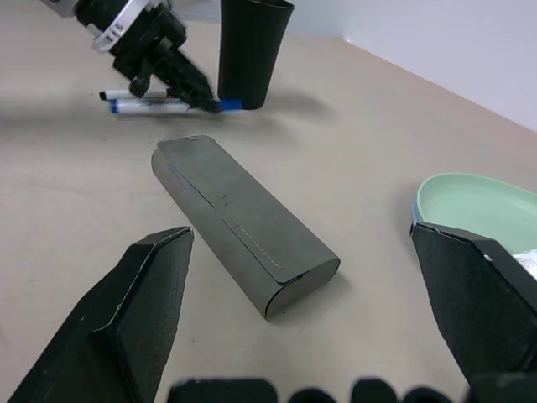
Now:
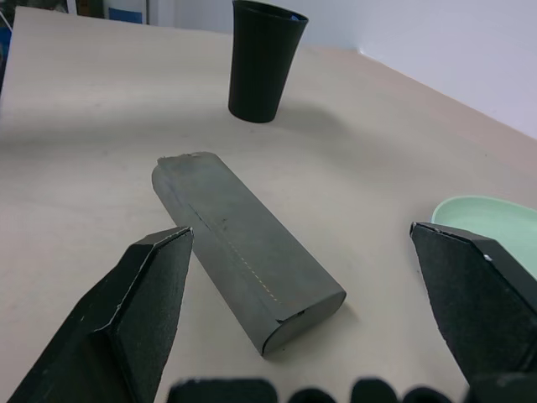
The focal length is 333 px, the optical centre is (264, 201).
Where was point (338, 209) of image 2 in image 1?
[329, 188]
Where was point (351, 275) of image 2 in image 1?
[344, 247]
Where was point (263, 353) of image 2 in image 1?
[265, 315]
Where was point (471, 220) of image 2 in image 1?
[453, 195]
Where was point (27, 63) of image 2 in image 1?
[15, 52]
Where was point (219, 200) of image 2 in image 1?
[218, 179]
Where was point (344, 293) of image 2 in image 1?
[338, 260]
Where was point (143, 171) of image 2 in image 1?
[141, 156]
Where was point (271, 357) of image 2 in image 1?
[273, 319]
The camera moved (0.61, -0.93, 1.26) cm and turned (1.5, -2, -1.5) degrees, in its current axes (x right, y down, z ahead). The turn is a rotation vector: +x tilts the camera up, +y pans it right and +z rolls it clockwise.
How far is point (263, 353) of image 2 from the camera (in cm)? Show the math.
Match in image 1: (265, 315)
Lens distortion: small
With the camera's turn undone = (265, 315) rotated by (-1.5, 2, 1.5) degrees = (274, 325)
Parallax in y = 325 - 353 = -28 px
Pixels from centre = 325 - 201 = 124 px
Depth = (focal length * move down - pixels from centre * move ahead) / parallax = (333 * (-0.93) - 124 * 1.26) / (-28) = (-309.69 - 156.24) / (-28) = -465.93 / (-28) = 16.6 cm
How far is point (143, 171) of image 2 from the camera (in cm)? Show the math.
Match in image 1: (141, 156)
Lens distortion: small
With the camera's turn undone = (141, 156) rotated by (-1.5, 2, 1.5) degrees = (156, 162)
Parallax in x = 156 - 143 = 13 px
Pixels from centre = 156 - 264 = -108 px
Depth = (focal length * move right - pixels from centre * move ahead) / parallax = (333 * 0.61 - (-108) * 1.26) / 13 = (203.13 - (-136.08)) / 13 = 339.21 / 13 = 26.1 cm
